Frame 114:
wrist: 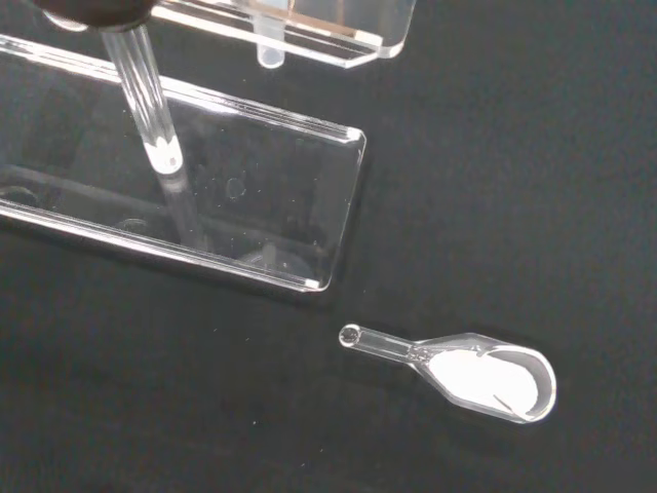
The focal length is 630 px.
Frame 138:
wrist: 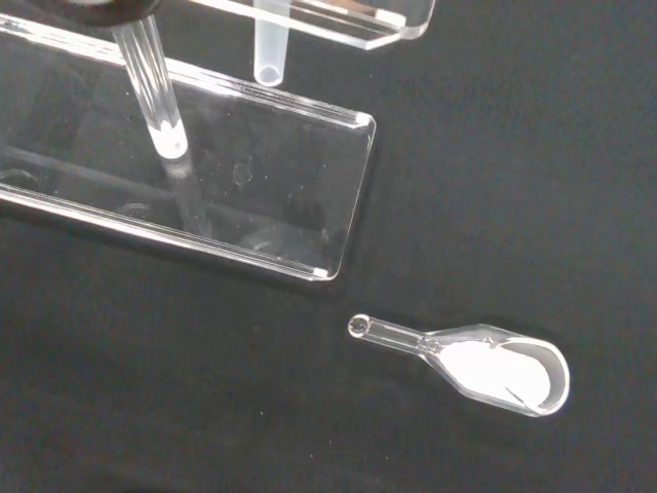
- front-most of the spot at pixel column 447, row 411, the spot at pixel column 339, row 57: The spot at pixel column 447, row 411
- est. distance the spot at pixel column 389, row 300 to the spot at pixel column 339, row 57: 144 millimeters
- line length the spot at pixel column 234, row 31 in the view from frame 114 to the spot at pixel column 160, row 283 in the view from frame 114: 183 millimeters
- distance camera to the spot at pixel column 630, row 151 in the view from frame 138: 358 millimeters
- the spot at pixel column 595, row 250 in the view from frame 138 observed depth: 336 millimeters
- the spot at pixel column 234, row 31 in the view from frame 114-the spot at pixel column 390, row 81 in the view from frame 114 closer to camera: The spot at pixel column 234, row 31 in the view from frame 114
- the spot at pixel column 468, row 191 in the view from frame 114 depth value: 351 millimeters
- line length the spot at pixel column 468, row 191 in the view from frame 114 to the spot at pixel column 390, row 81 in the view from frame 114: 81 millimeters
